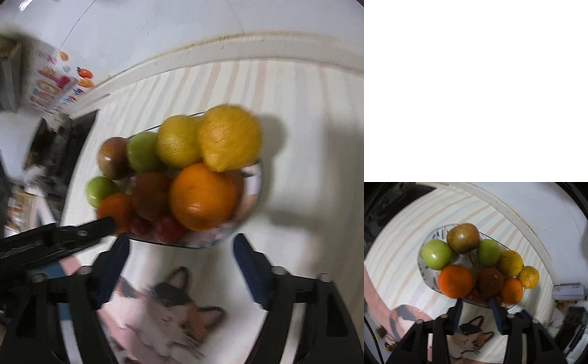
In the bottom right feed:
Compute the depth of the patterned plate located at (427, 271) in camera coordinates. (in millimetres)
153 mm
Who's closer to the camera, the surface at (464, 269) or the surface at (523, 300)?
the surface at (464, 269)
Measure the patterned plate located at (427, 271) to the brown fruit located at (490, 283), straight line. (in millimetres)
124 mm
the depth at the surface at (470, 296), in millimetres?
158 mm
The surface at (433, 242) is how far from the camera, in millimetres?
124 mm
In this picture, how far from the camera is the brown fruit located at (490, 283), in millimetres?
150 mm
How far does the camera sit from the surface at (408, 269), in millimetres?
154 mm
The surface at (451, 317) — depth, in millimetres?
76 mm
